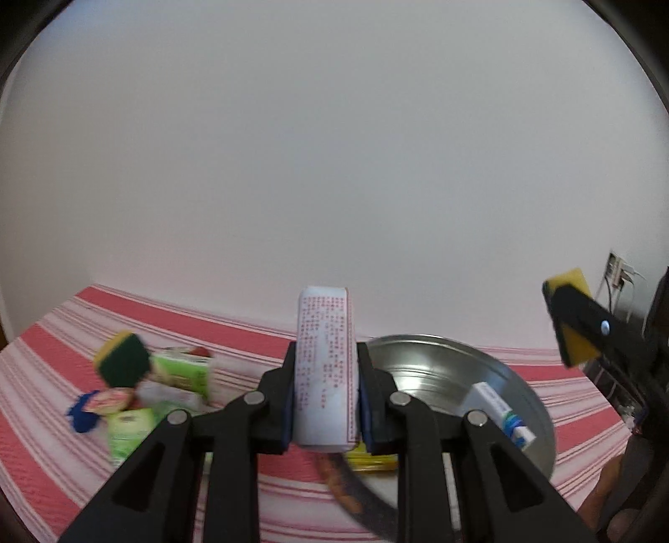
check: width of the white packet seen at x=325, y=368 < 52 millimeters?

yes

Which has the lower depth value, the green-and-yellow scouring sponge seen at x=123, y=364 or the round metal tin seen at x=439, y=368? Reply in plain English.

I'd say the green-and-yellow scouring sponge.

